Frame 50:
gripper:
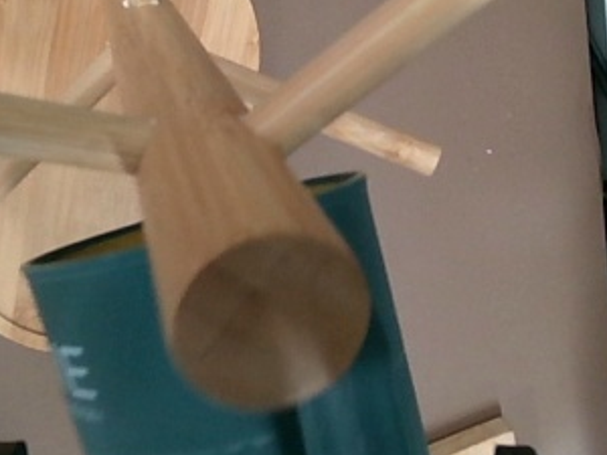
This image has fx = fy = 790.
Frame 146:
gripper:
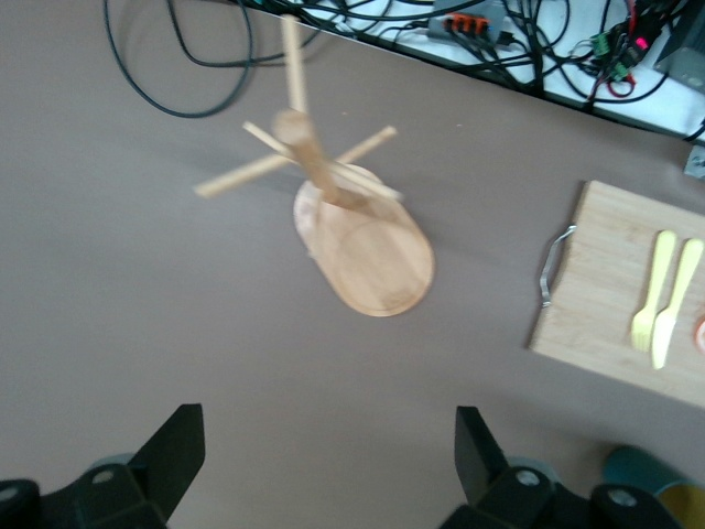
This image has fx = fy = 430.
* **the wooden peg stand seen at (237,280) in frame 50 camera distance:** 90 mm
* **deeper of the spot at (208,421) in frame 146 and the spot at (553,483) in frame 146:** The spot at (208,421) in frame 146
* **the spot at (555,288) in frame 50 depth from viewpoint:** 485 mm
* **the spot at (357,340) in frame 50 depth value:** 97 mm
